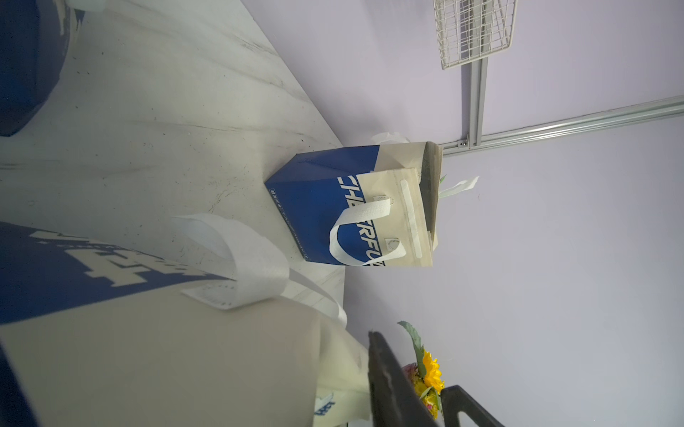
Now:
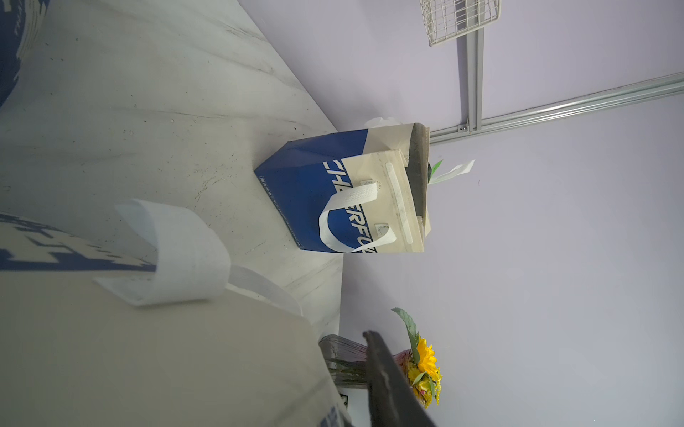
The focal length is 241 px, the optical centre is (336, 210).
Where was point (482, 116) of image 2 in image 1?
[482, 133]
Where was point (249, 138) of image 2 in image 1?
[260, 151]
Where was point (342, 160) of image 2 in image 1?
[357, 176]
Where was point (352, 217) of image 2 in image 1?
[362, 231]
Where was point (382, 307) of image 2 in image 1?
[384, 319]
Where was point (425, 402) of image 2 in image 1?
[432, 418]
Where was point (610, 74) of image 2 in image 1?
[604, 97]
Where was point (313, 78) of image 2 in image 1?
[320, 92]
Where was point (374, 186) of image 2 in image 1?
[387, 202]
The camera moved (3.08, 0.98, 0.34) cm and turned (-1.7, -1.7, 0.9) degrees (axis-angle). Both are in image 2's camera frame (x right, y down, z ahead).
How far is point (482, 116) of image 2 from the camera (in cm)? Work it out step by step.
Match in image 1: (482, 133)
Lens distortion: small
With the camera's turn undone = (482, 133) rotated by (1.7, 1.7, -0.9) degrees = (492, 121)
Parallax in x = 492 - 482 = 10 px
Pixels from centre = 492 - 336 = 156 px
Depth = (focal length * move right - pixels from centre * move ahead) / parallax = (241 * 3.08 - 156 * 0.34) / 10 = (742.28 - 53.04) / 10 = 689.24 / 10 = 68.9 cm
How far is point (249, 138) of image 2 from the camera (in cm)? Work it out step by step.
Match in image 1: (260, 151)
Lens distortion: small
With the camera's turn undone = (260, 151) rotated by (1.7, 1.7, -0.9) degrees = (266, 145)
Parallax in x = 266 - 249 = 17 px
Pixels from centre = 266 - 336 = -70 px
Depth = (focal length * move right - pixels from centre * move ahead) / parallax = (241 * 3.08 - (-70) * 0.34) / 17 = (742.28 - (-23.8)) / 17 = 766.08 / 17 = 45.1 cm
